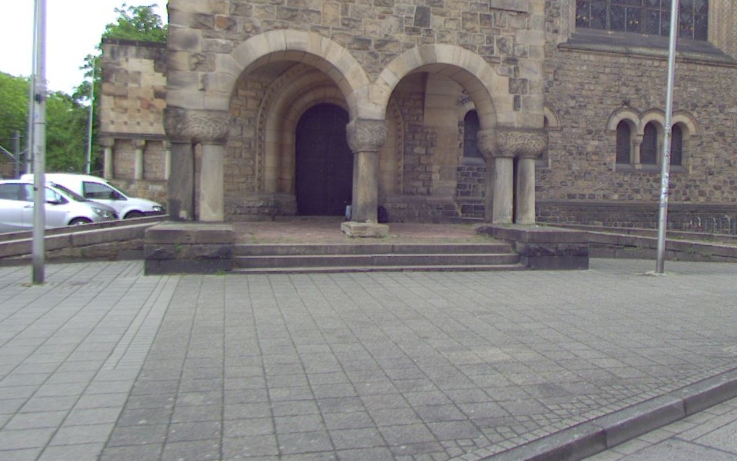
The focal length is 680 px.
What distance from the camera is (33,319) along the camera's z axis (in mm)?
7103

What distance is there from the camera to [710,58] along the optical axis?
21.9m

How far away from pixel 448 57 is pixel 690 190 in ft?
43.7

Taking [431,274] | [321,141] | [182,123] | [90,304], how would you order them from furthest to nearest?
[321,141], [182,123], [431,274], [90,304]

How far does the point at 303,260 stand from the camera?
10878mm

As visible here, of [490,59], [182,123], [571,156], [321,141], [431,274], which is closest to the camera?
[431,274]

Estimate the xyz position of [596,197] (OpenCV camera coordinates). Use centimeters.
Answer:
(730, -103, 2110)

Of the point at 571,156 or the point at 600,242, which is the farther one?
the point at 571,156

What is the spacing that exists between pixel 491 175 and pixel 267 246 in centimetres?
497

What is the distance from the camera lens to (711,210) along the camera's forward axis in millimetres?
22235

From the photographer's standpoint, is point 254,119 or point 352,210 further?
point 254,119

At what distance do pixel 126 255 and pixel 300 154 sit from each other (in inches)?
294

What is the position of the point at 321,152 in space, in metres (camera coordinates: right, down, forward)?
(-1.25, -2.04, 18.61)

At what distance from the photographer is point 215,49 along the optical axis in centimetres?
1178

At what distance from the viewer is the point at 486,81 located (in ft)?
41.9

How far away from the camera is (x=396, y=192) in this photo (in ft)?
59.5

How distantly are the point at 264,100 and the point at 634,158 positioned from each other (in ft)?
40.2

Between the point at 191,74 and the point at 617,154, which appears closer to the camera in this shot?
the point at 191,74

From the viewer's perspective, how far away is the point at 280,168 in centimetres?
1787

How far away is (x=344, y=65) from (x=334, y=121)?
255 inches

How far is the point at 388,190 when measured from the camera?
1808 centimetres

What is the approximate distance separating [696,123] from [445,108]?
9.64 m

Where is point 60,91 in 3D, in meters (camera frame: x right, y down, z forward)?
(-20.61, -9.11, 47.91)
